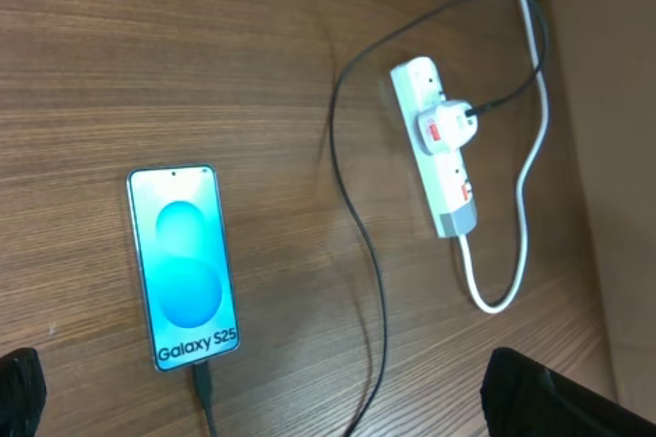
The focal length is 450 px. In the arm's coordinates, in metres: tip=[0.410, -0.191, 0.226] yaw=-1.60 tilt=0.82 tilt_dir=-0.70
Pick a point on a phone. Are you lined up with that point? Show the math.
Phone: at (175, 191)
Going straight down, the gripper lands at: (60, 308)
Offset right in the picture ≈ 0.072 m
Offset up in the picture ≈ 0.083 m
Picture right, in the arm's axes = (cos(yaw), sin(yaw)) = (cos(-1.60), sin(-1.60)) = (-0.029, -1.000)
Picture up, in the arm's axes = (-sin(yaw), cos(yaw)) = (1.000, -0.029)
Move = offset right × picture right + offset up × picture up = 0.072 × (-0.029, -1.000) + 0.083 × (1.000, -0.029) = (0.081, -0.074) m
Goal = tip + move = (0.410, -0.191) + (0.081, -0.074) = (0.491, -0.265) m
Distance to move = √(0.081² + (-0.074)²) = 0.110 m
Lined up (within 0.02 m)? 0.110 ≥ 0.02, so no
